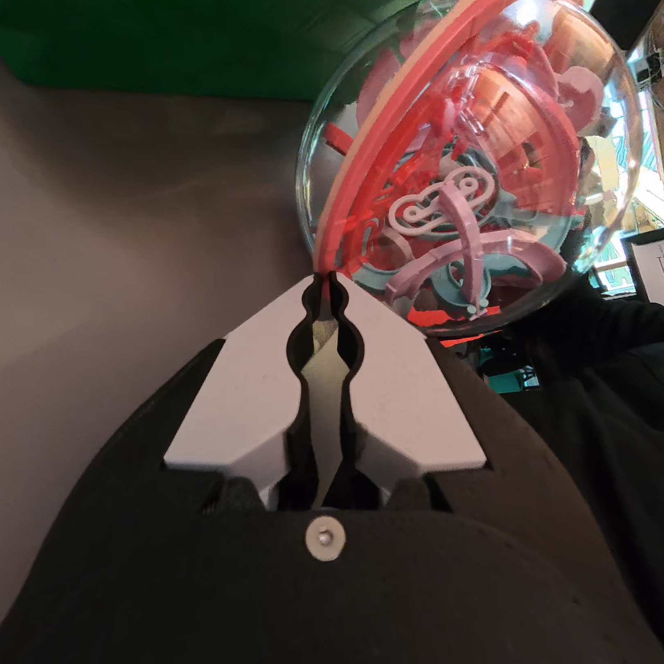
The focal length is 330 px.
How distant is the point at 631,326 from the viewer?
417mm

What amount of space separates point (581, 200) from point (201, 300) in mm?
159

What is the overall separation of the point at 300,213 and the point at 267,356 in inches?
3.53

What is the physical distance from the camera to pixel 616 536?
0.214 metres

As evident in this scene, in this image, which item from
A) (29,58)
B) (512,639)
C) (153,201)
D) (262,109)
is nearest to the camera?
(512,639)

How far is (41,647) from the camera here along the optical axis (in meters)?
0.042

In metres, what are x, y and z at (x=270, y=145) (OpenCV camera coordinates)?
(-0.039, -0.115, 0.193)

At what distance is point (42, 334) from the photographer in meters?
0.094

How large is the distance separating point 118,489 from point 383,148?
0.401ft

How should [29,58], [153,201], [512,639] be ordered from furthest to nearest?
[153,201]
[29,58]
[512,639]

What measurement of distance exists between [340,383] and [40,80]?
0.183 meters

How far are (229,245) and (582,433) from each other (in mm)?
295

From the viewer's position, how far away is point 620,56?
119 mm

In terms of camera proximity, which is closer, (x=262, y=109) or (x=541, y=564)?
(x=541, y=564)

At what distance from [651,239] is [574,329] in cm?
41.9

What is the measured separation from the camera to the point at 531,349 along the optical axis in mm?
441

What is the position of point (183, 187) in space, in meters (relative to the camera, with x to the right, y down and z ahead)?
(-0.066, -0.064, 0.139)

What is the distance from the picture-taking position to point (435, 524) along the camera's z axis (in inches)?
2.09

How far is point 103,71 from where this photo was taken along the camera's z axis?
106 millimetres

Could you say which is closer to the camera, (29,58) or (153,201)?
(29,58)

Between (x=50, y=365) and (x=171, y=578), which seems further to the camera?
(x=50, y=365)

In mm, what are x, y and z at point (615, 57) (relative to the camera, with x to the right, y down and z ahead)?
(107, -105, 119)

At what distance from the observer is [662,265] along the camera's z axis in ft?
2.094
